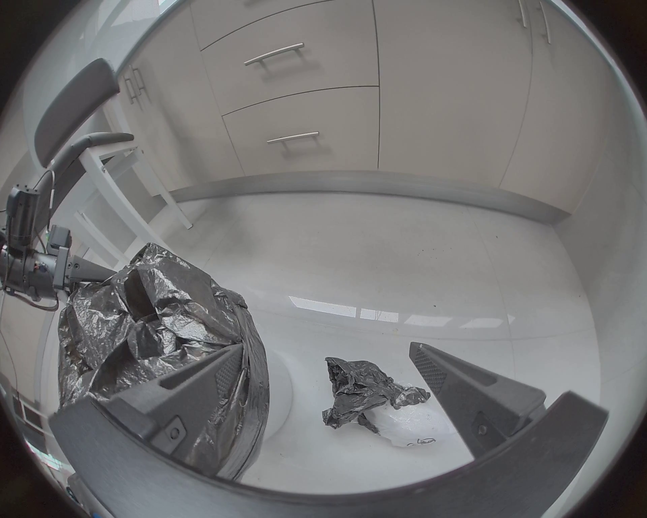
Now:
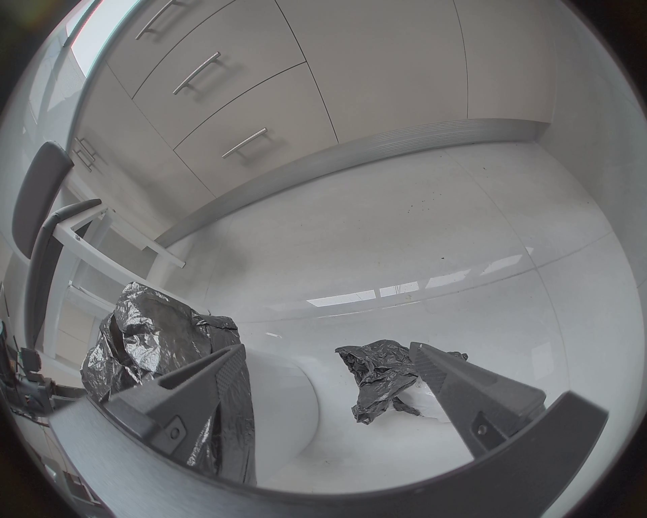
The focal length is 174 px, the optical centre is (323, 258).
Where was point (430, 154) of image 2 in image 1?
[453, 208]
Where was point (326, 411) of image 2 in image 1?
[294, 409]
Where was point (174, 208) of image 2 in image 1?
[200, 169]
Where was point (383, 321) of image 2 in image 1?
[368, 344]
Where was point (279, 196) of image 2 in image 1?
[304, 196]
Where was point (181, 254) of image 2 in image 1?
[191, 214]
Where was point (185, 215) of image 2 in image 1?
[208, 180]
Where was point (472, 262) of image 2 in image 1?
[458, 318]
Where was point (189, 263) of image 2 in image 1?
[196, 227]
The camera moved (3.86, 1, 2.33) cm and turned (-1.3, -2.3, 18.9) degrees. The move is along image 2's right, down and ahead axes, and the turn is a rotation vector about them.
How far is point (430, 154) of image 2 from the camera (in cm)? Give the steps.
In image 1: (453, 208)
Lens distortion: too large to triangulate
Depth by eye ≈ 43.7 cm
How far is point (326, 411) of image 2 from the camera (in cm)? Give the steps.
In image 1: (294, 409)
Lens distortion: too large to triangulate
Depth by eye ≈ 21.8 cm
